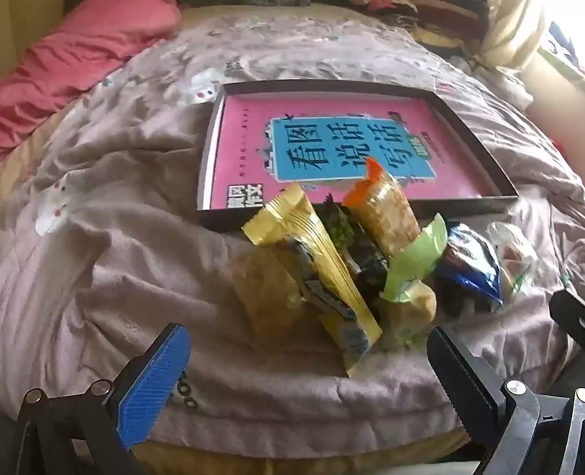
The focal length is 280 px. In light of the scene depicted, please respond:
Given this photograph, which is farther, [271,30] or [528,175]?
[271,30]

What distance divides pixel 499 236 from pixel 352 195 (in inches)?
5.85

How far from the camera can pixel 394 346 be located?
0.169 metres

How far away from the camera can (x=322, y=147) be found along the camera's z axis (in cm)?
28.8

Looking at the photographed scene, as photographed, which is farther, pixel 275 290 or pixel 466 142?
pixel 466 142

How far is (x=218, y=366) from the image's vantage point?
14.9 centimetres

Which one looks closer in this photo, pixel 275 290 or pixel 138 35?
pixel 275 290

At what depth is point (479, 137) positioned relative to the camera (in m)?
0.318

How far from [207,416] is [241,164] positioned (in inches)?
8.60

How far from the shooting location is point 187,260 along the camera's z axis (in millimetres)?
191

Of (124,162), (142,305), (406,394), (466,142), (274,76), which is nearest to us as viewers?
(406,394)

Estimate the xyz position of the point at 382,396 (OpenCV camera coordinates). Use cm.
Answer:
(5.1, 9.3, 14.2)

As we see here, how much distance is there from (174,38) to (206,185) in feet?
2.370

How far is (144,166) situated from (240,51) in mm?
399

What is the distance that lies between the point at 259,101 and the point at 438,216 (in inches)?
10.86

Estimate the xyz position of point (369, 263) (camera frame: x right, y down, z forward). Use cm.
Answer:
(4.7, 1.6, 16.9)

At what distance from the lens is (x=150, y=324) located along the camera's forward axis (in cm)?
16.2

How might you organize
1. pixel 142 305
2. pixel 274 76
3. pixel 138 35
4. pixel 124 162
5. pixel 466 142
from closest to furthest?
pixel 142 305
pixel 124 162
pixel 466 142
pixel 274 76
pixel 138 35

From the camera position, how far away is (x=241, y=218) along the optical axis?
0.658 feet

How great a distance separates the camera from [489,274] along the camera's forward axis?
169 mm

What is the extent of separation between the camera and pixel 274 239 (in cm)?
13.0

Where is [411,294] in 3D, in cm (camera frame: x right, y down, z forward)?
(6.9, 3.3, 15.2)

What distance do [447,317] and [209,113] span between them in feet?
1.075
